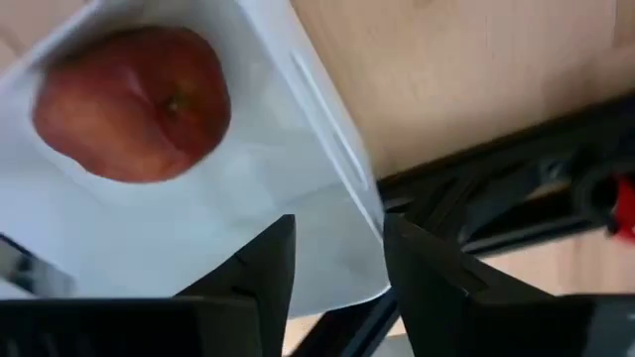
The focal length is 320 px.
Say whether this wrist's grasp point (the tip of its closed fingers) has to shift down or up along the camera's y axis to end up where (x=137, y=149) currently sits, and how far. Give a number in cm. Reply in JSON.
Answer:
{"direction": "up", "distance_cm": 3.0}

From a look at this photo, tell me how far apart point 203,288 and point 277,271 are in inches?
0.74

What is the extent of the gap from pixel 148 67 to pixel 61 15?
0.255 ft

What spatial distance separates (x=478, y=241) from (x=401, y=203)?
2.35 inches

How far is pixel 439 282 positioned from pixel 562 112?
149 mm

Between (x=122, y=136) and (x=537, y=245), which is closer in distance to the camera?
(x=122, y=136)

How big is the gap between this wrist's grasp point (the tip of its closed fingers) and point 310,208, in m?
0.108

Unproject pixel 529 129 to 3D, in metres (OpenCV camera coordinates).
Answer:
(0.112, -0.026, 0.169)

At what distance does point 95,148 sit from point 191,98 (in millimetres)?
44

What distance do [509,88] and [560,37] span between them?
0.028 meters

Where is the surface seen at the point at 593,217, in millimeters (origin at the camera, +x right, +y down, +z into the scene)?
(144, 21, 166)

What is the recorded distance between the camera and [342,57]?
157mm

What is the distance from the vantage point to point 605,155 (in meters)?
0.154

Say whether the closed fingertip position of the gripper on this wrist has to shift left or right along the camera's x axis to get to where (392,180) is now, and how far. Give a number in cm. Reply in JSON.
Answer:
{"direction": "right", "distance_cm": 3.4}

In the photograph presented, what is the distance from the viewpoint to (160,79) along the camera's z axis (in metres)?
0.126

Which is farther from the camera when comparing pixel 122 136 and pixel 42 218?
pixel 42 218

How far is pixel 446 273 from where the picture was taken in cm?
6.6

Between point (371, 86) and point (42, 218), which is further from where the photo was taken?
point (42, 218)

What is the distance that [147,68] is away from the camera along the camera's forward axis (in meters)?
0.123

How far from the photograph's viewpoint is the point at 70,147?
0.131 meters

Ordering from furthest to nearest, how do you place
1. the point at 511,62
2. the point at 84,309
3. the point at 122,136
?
the point at 511,62, the point at 122,136, the point at 84,309

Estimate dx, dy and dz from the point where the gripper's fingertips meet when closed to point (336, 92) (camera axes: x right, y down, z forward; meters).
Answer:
(-0.001, -0.063, 0.058)

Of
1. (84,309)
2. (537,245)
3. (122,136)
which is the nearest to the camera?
(84,309)

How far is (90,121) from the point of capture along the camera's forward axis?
0.123 m

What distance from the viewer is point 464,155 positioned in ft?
0.589

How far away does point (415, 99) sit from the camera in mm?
167

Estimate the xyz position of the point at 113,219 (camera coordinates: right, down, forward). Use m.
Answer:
(-0.146, 0.030, 0.229)
